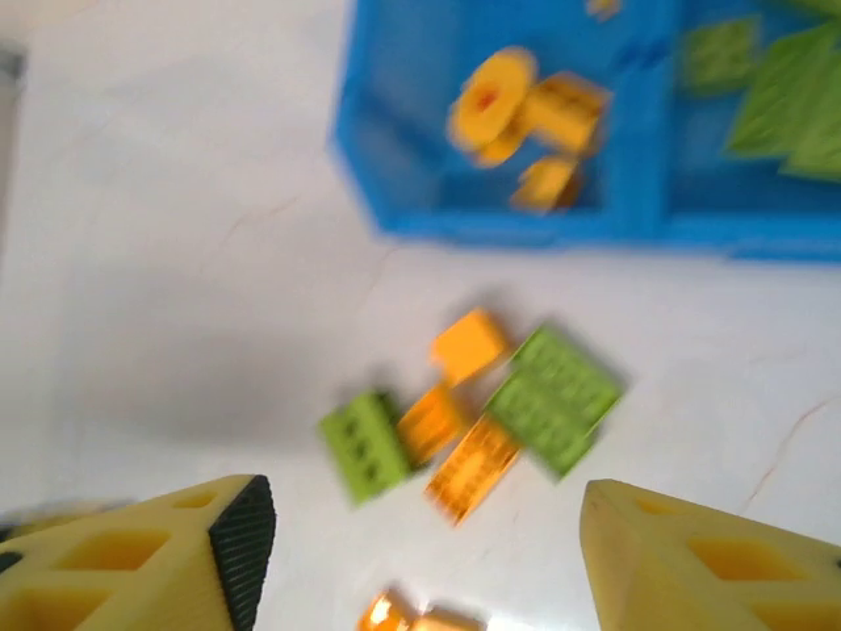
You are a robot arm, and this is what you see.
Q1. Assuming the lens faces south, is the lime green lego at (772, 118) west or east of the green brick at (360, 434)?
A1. West.

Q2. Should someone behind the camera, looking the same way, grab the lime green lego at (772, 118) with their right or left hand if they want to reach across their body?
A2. Left.

